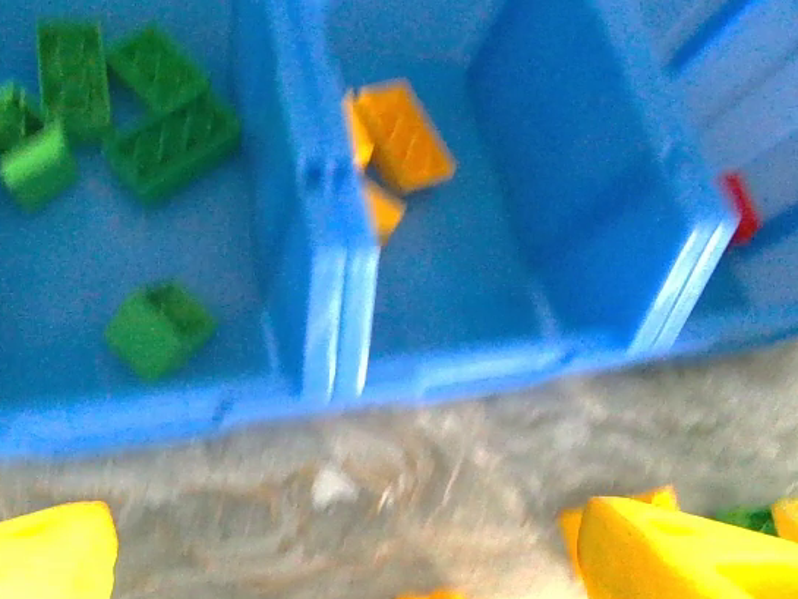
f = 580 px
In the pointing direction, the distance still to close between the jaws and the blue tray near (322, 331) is 11.2 centimeters.
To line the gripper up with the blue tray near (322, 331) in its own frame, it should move 0.7 centimeters to the left and 2.0 centimeters down.
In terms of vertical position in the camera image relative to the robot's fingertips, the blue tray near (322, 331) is further up.
